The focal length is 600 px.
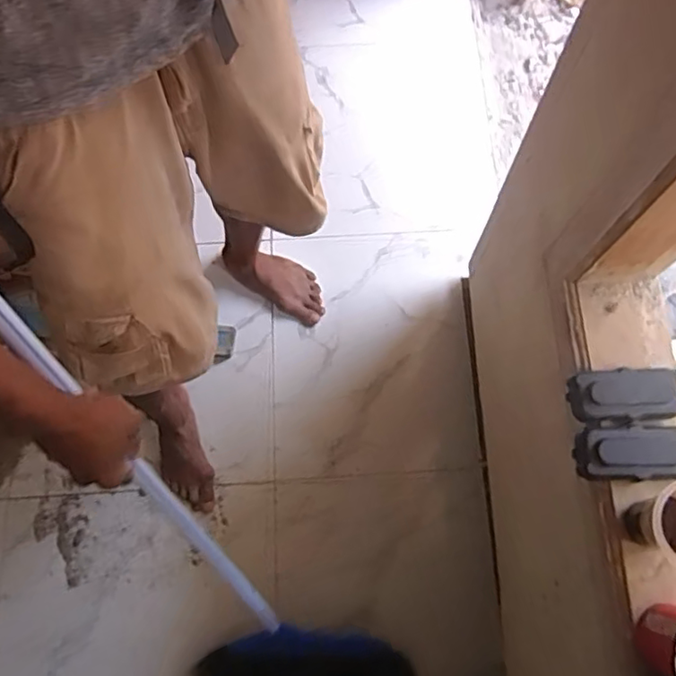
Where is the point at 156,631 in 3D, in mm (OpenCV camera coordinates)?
(-310, 503, 1083)

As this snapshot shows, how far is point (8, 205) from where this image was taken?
0.530 m

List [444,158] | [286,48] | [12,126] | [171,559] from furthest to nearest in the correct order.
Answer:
1. [444,158]
2. [171,559]
3. [286,48]
4. [12,126]

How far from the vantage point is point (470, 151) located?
1309 mm

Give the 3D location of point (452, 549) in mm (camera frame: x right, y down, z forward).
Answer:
(207, 374, 1082)

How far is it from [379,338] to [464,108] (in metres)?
0.576

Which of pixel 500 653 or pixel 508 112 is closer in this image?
pixel 500 653

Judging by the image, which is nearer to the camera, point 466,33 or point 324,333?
point 324,333

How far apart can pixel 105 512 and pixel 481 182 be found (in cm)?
100.3

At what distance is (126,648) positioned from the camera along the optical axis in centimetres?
107.9

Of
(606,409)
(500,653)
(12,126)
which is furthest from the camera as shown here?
(500,653)

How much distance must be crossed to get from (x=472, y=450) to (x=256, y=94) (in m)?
0.763

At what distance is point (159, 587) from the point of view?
1102mm

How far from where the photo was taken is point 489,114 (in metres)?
1.316

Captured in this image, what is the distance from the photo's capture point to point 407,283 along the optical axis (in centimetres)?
123.3

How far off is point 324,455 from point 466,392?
299 millimetres

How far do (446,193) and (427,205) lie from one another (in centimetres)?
5.3

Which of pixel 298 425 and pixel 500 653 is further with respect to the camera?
pixel 298 425

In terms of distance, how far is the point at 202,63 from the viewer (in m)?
0.578

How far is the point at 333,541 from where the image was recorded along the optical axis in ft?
3.633

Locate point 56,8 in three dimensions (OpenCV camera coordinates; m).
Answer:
(-0.198, -0.234, 0.423)

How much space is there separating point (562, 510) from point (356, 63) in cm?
111.4

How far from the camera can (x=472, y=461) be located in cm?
112.3
